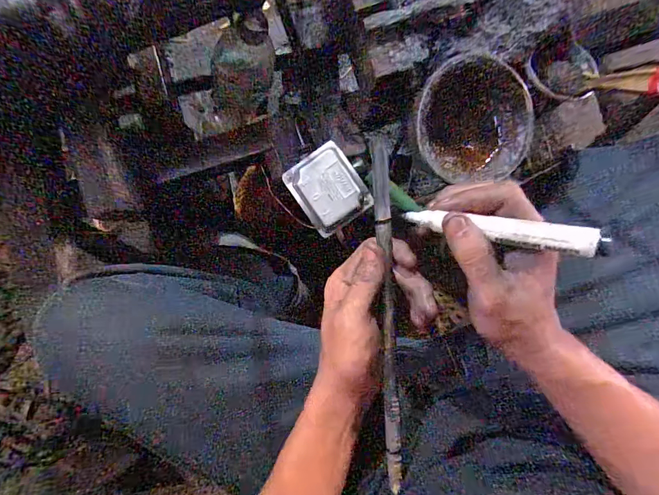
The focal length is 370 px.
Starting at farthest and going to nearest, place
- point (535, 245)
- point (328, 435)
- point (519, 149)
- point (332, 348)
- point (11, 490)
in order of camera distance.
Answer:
point (11, 490), point (519, 149), point (328, 435), point (332, 348), point (535, 245)

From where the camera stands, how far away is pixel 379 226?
0.927 ft

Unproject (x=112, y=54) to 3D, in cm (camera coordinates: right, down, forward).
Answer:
(-25.8, -22.9, 44.5)

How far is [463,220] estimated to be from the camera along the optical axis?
244mm

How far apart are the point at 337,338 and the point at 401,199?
0.21 m

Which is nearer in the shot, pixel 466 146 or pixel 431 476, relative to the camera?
pixel 431 476

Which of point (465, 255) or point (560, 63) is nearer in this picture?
point (465, 255)

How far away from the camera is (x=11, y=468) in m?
0.95

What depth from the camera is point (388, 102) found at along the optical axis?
0.41 metres

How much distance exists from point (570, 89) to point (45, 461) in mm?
1377

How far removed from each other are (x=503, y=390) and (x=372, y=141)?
285mm

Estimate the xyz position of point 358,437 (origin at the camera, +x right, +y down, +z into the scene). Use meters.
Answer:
(0.025, 0.160, 0.315)

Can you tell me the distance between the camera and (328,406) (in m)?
0.30

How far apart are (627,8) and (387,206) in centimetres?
38.4

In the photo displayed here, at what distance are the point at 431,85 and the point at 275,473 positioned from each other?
38.1 cm

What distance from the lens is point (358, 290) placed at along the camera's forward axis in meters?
0.28

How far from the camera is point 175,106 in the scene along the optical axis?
0.52m

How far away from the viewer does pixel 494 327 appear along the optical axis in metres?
0.25

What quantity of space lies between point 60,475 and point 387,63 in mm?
1248

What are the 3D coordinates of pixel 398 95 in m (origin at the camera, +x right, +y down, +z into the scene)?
(0.075, -0.165, 0.406)

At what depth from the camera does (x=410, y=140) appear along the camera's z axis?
1.341 ft

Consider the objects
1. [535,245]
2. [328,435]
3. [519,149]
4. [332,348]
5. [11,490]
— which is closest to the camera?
[535,245]

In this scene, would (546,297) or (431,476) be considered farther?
(431,476)
